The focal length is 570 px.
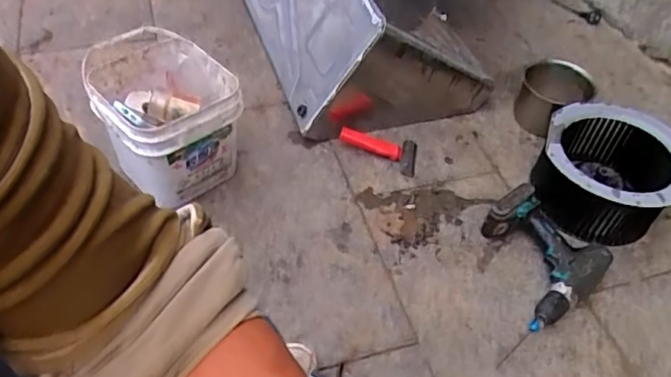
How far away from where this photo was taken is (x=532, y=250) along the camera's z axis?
1002 millimetres

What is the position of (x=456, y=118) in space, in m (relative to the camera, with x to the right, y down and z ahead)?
(0.265, -0.154, 1.239)

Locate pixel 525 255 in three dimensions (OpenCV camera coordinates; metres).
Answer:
(0.332, 0.118, 0.994)

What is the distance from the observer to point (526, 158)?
1189mm

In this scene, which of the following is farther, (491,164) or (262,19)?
(262,19)

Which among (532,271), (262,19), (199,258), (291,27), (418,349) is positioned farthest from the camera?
(262,19)

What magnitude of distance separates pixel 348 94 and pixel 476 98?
0.931 feet

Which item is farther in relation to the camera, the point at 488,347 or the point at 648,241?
the point at 648,241

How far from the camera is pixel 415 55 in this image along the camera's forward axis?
1.127 metres

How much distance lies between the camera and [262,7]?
1412 mm

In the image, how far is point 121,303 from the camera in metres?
0.258

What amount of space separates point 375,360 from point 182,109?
517mm

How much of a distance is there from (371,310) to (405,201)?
0.253 metres

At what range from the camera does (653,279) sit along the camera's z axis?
100.0 cm

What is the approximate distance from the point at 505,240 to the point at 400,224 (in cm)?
18.8

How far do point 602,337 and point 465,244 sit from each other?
263mm

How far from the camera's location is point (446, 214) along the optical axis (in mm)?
1051

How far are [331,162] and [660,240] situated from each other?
641mm

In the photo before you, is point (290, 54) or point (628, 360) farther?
point (290, 54)

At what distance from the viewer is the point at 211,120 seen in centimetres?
93.1

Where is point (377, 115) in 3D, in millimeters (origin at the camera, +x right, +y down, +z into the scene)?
(86, -150, 1173)

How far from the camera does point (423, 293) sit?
0.907 m

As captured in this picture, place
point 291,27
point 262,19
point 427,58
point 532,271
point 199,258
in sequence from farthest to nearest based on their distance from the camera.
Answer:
1. point 262,19
2. point 291,27
3. point 427,58
4. point 532,271
5. point 199,258
